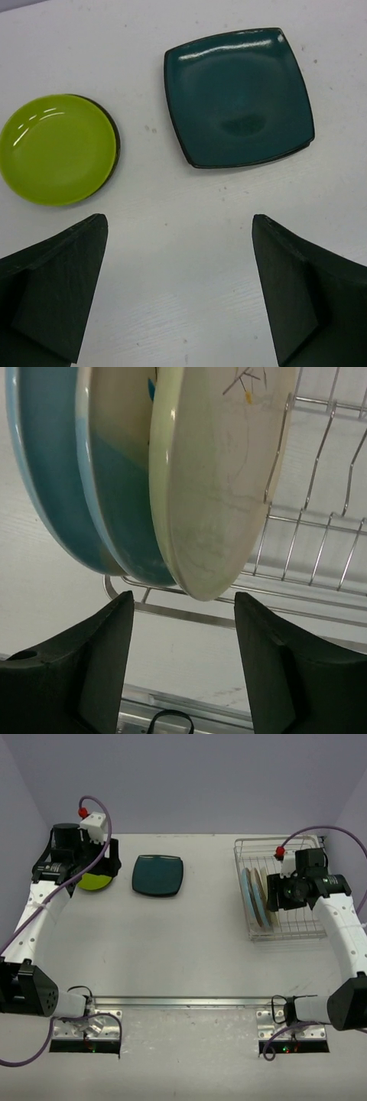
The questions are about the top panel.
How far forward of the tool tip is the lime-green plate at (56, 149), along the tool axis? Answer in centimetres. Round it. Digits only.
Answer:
21
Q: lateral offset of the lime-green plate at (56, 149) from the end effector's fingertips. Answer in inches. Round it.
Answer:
7 left
